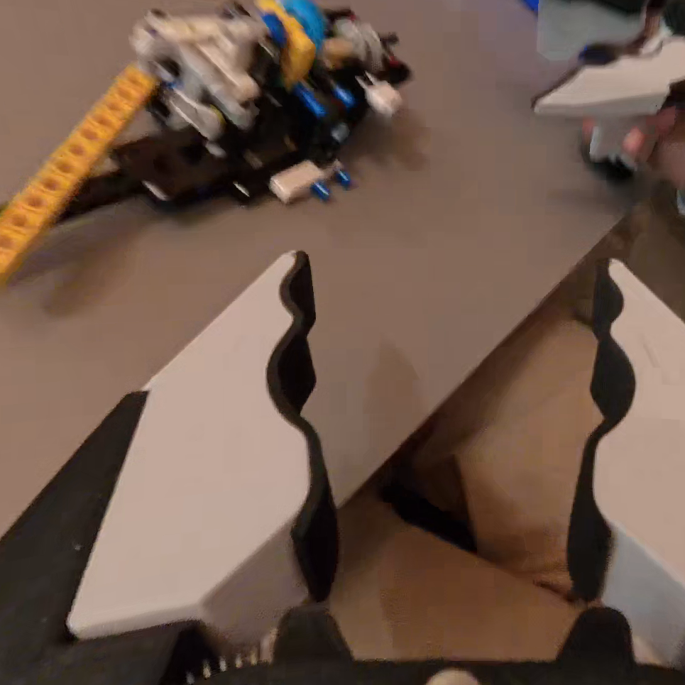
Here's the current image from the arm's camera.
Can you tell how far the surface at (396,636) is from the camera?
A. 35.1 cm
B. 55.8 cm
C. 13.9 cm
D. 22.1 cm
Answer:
D
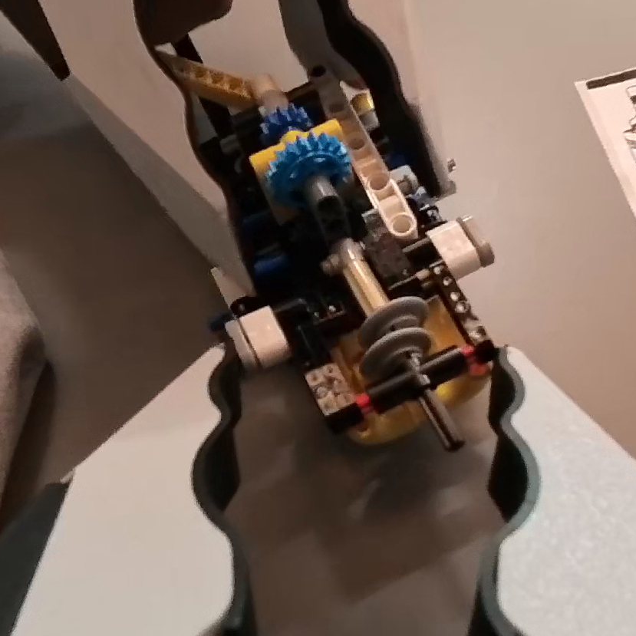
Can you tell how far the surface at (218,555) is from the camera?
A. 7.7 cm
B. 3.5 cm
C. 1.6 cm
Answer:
A
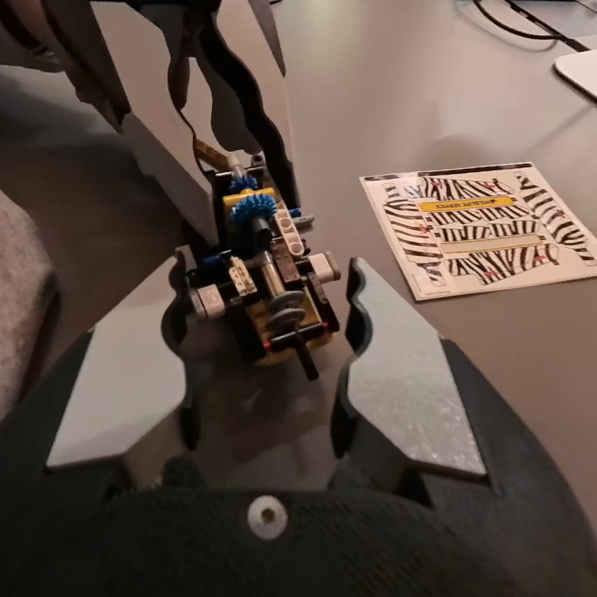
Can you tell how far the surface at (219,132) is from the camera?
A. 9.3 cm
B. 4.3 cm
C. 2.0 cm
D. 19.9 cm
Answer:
D
